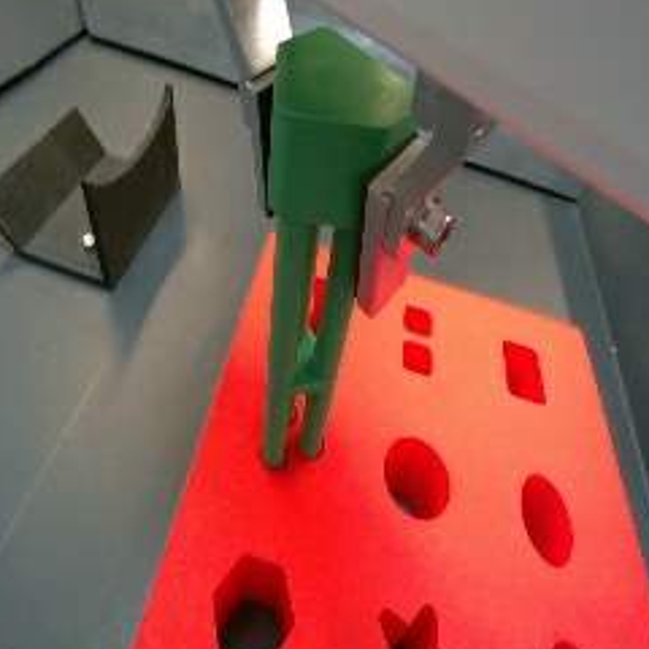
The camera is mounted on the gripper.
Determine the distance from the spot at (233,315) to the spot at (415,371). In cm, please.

Approx. 14.1 cm.

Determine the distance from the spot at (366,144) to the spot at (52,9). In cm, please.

Approx. 58.4 cm.

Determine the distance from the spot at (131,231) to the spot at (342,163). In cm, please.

Approx. 27.1 cm.

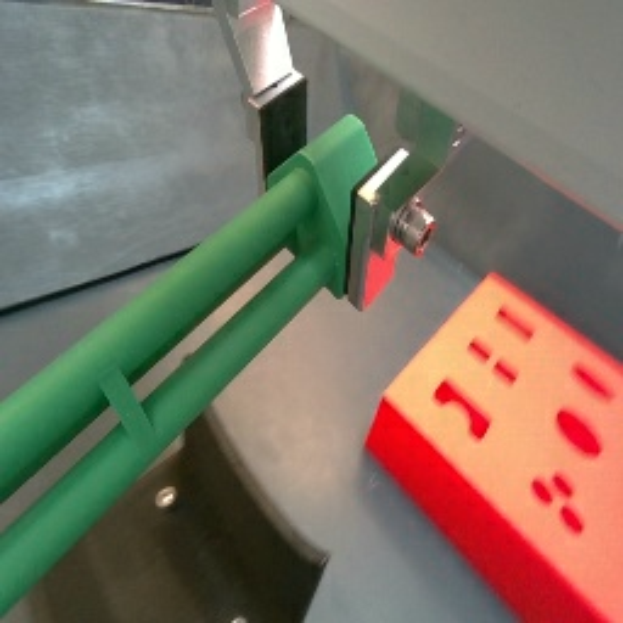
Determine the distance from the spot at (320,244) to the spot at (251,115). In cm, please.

Approx. 4.3 cm.

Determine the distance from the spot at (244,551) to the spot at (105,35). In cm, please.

Approx. 39.5 cm.

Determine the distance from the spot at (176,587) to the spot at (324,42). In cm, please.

Approx. 57.6 cm.

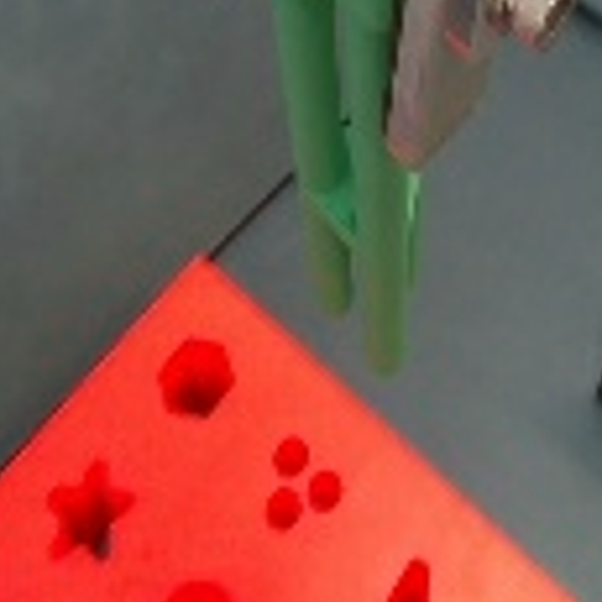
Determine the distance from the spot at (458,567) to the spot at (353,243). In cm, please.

Approx. 21.2 cm.

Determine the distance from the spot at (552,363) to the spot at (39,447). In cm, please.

Approx. 28.4 cm.

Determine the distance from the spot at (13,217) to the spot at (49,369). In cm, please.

Approx. 6.5 cm.

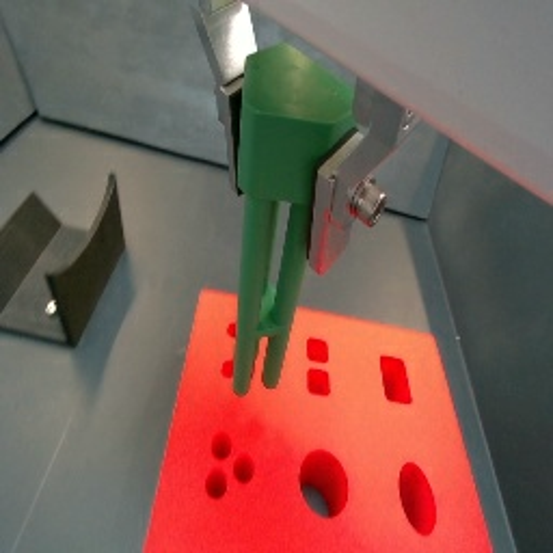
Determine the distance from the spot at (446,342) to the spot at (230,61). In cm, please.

Approx. 36.5 cm.

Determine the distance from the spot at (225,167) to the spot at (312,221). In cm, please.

Approx. 42.7 cm.

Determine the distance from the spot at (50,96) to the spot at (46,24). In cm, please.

Approx. 8.7 cm.

